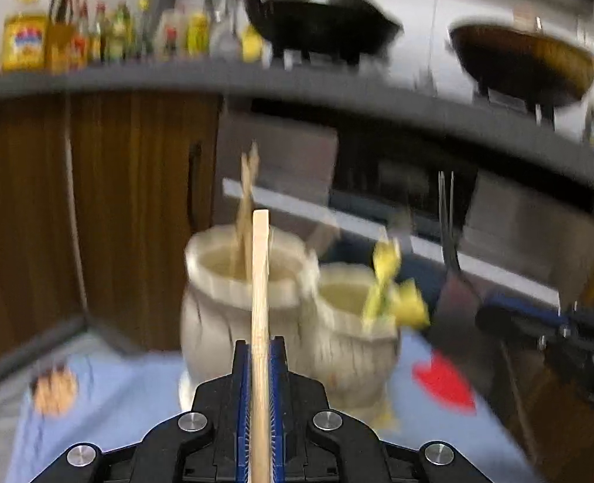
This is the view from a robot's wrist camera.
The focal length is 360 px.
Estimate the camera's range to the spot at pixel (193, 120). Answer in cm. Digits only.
57

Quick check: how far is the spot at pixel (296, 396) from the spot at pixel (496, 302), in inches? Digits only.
5

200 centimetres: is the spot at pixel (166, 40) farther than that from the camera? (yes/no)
No.

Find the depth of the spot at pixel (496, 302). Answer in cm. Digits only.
16

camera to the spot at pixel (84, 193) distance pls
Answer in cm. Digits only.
77

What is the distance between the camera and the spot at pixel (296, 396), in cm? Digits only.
9

